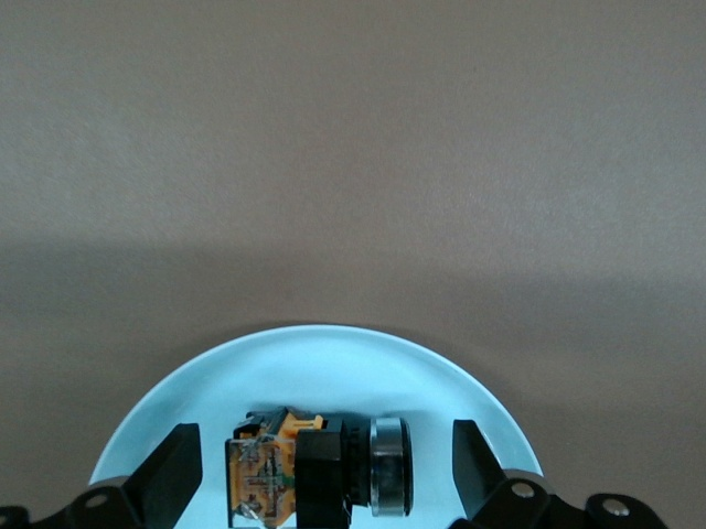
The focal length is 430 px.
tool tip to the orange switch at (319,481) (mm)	19
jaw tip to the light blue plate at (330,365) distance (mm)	26
